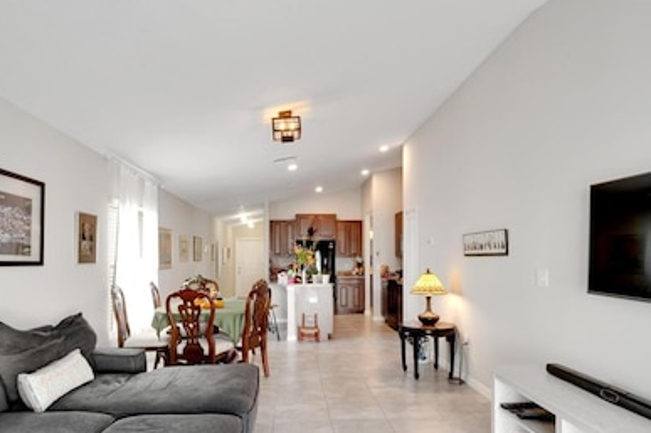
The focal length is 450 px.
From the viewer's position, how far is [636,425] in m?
1.87

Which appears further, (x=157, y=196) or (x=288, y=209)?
(x=288, y=209)

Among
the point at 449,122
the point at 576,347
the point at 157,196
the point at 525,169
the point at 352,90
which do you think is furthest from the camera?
the point at 157,196

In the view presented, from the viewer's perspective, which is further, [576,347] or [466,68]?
[466,68]

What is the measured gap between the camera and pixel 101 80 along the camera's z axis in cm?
296

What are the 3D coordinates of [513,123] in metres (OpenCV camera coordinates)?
(1.51, -0.72, 3.76)

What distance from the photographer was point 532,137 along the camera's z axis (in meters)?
3.46

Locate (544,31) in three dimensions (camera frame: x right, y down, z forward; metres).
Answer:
(1.54, -1.29, 3.37)

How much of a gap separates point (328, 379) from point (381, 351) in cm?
169

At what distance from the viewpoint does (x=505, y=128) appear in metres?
3.90

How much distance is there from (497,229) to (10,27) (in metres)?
3.63

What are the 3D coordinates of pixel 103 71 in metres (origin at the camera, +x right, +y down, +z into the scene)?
(-1.37, -0.88, 2.85)

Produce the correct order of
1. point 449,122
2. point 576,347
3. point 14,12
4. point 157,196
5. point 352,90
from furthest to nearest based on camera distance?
point 157,196 → point 449,122 → point 352,90 → point 576,347 → point 14,12

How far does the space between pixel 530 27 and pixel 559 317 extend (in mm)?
2133

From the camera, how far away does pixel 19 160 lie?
314cm

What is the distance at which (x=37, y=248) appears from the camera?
3.32 meters

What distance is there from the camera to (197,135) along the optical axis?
452 cm

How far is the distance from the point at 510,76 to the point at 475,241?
1495 millimetres

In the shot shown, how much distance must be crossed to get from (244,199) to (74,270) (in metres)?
5.78

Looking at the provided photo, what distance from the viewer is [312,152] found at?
6208mm

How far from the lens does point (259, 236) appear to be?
13.8m

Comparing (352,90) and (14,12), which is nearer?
(14,12)

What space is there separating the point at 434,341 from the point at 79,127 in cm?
431
